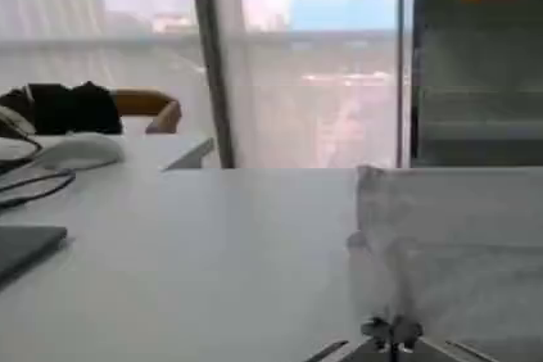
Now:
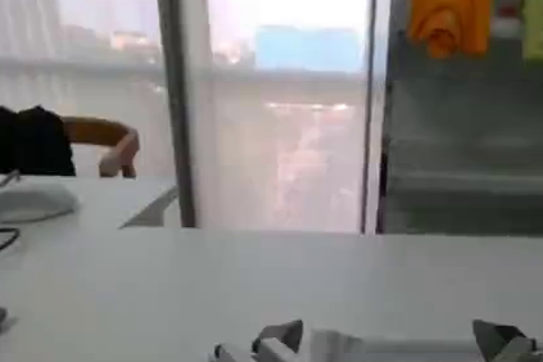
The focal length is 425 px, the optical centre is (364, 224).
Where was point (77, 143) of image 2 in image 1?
[126, 115]
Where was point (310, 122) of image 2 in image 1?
[343, 82]
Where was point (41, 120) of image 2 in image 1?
[93, 94]
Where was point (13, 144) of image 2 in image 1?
[69, 118]
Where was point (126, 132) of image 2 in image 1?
[167, 101]
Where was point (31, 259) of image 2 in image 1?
[85, 197]
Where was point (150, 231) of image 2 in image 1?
[191, 173]
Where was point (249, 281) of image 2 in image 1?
[276, 207]
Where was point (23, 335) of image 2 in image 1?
[81, 250]
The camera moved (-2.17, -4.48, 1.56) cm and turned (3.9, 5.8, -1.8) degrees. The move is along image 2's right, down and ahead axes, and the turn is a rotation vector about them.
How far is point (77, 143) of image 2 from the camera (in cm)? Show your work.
In image 1: (126, 115)
Lens distortion: small
With the camera's turn undone = (126, 115) rotated by (-3.9, -5.8, 1.8) degrees = (74, 131)
Shift in y = 131 − 143 = -12 px
Pixels from centre = 131 − 224 = -93 px
Depth = (focal length × move down − pixels from centre × move ahead) / shift = (425 × (-4.48) − (-93) × 1.56) / (-12) = (-1904 − (-145.08)) / (-12) = -1758.92 / (-12) = 146.6 cm
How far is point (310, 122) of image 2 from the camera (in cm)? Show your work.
In image 1: (343, 82)
Lens distortion: small
With the camera's turn undone = (343, 82) rotated by (-3.9, -5.8, 1.8) degrees = (304, 111)
Shift in y = 111 − 122 = -11 px
Pixels from centre = 111 − 224 = -113 px
Depth = (focal length × move down − pixels from centre × move ahead) / shift = (425 × (-4.48) − (-113) × 1.56) / (-11) = (-1904 − (-176.28)) / (-11) = -1727.72 / (-11) = 157.1 cm
